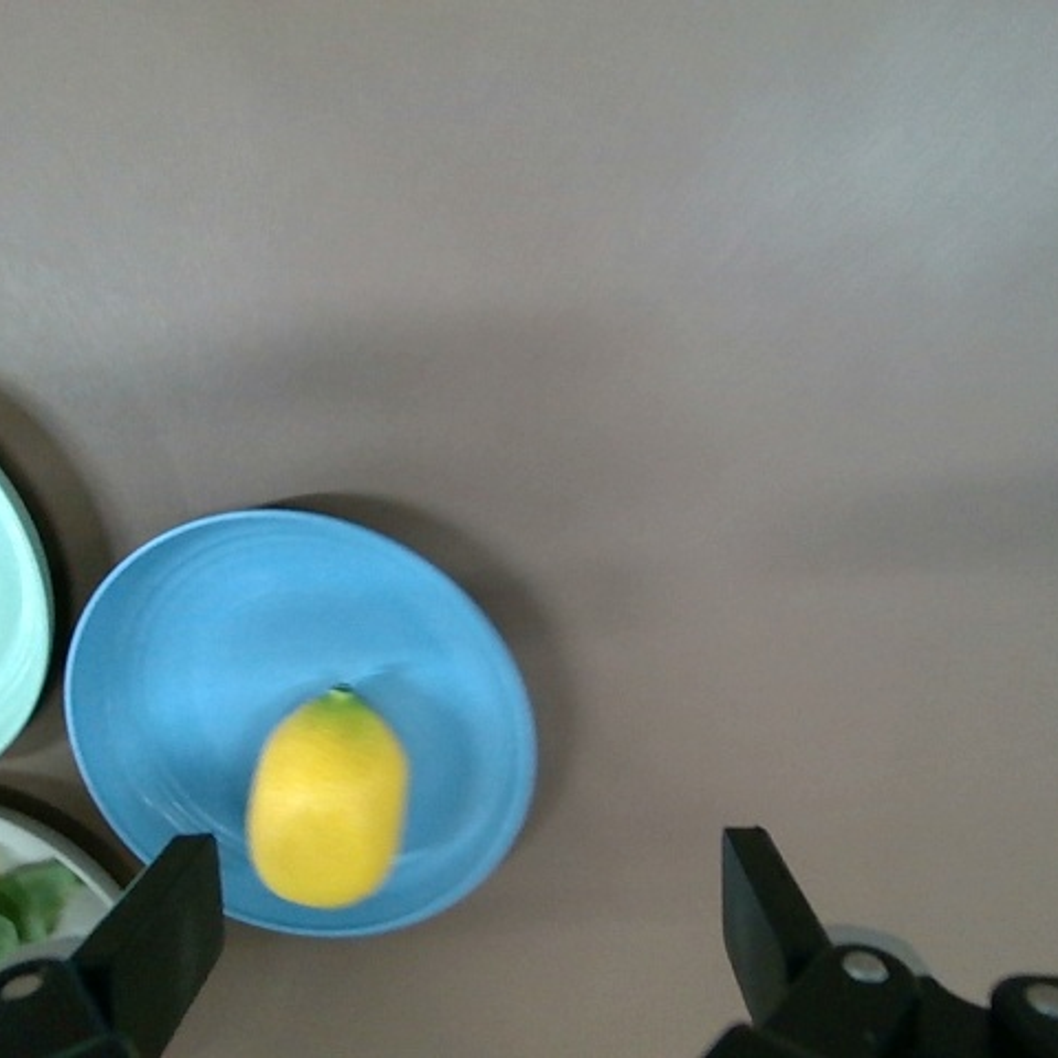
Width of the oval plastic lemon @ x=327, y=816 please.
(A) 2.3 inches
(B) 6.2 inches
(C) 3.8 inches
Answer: (A)
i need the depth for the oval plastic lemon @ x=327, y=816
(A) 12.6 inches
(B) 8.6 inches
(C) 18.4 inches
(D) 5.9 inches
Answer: (A)
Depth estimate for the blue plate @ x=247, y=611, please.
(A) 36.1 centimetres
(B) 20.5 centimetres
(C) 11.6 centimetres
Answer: (A)
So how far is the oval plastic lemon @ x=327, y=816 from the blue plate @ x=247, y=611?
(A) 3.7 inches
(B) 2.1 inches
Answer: (A)
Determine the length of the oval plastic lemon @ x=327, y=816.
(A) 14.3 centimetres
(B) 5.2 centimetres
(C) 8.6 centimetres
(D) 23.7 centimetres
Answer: (C)
